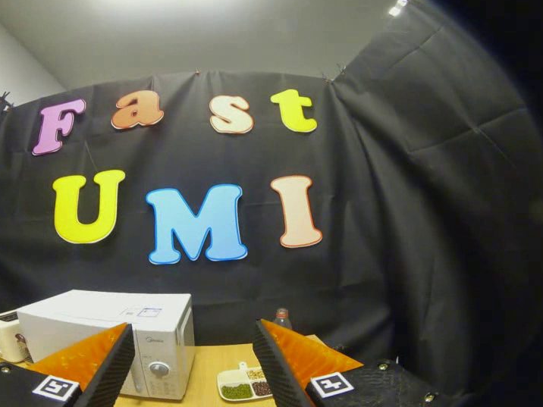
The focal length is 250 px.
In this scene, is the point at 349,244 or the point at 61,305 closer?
the point at 61,305

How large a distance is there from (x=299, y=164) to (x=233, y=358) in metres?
0.811

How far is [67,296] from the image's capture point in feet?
1.524

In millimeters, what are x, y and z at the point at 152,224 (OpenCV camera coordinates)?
(-406, 81, 756)

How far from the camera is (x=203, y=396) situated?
379 mm

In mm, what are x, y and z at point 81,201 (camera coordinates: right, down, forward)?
(-690, -21, 698)

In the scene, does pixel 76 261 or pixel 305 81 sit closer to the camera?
pixel 76 261

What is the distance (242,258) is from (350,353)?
64.0 cm

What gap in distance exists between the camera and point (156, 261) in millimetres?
730

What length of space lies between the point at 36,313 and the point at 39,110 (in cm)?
112.8

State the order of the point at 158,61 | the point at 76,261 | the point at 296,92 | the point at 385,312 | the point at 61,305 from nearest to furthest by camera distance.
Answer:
the point at 61,305
the point at 76,261
the point at 385,312
the point at 296,92
the point at 158,61

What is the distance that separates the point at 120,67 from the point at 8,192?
2.118m

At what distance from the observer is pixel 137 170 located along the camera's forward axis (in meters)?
0.791

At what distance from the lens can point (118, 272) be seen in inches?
26.80

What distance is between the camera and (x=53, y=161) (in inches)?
27.14

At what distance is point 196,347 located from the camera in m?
0.655

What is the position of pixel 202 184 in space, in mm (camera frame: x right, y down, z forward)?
(-242, -79, 842)

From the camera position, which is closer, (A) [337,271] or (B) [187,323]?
(B) [187,323]

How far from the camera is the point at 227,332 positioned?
72.9cm

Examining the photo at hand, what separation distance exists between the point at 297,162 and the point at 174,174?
478mm

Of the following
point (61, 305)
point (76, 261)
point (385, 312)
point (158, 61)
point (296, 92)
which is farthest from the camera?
point (158, 61)

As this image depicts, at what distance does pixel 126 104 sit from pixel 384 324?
1513 millimetres

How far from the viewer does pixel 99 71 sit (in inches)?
70.33
